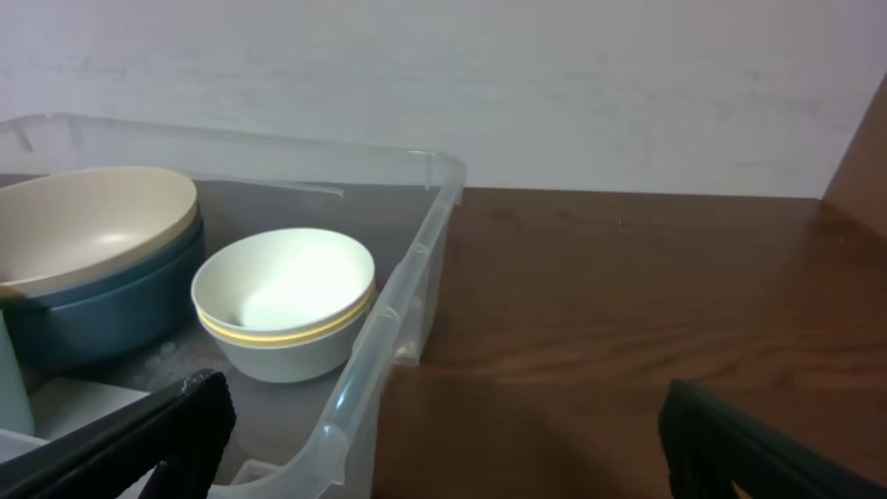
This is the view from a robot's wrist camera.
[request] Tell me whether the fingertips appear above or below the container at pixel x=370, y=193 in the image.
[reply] below
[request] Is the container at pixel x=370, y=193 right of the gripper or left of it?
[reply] left
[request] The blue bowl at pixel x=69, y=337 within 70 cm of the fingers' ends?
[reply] yes
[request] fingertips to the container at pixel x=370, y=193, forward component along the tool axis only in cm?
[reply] 26.6 cm
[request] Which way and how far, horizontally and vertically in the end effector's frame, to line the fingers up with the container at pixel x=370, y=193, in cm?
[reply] 5.6 cm to the left, 3.6 cm down
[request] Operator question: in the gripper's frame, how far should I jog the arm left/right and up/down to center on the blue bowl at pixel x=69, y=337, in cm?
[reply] 23.0 cm to the left, 9.4 cm down
